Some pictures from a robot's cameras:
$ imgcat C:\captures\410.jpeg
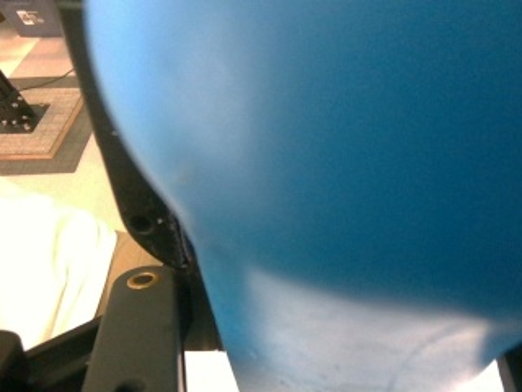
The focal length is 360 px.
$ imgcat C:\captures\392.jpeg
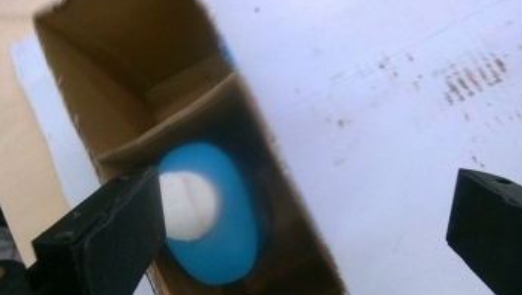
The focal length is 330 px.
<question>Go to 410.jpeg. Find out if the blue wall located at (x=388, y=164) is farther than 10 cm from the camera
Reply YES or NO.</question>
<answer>NO</answer>
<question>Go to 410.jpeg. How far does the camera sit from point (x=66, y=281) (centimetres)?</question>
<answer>approximately 37.4 cm</answer>
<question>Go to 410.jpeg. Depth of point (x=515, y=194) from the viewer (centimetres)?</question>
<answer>approximately 4.2 cm</answer>
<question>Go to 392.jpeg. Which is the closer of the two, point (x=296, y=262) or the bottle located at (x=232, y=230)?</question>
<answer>the bottle located at (x=232, y=230)</answer>
